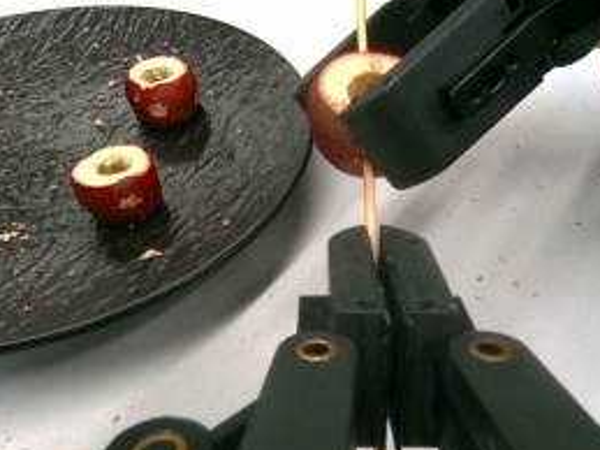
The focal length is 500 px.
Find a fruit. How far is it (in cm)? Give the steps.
Location: (114, 182)
Edges: (78, 197), (157, 171)
Size in pixels = sqrt((157 - 78)**2 + (197 - 171)**2) = 83 px
Physical size ~ 2.7 cm
Distance = focal length * physical size / size in pixels = 500 * 2.7 / 83 = 16.3 cm
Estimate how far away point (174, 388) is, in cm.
14.8
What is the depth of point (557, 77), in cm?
27.4
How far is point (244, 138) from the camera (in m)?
0.206
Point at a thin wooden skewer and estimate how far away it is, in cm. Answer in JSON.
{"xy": [367, 170], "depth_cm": 10.9}
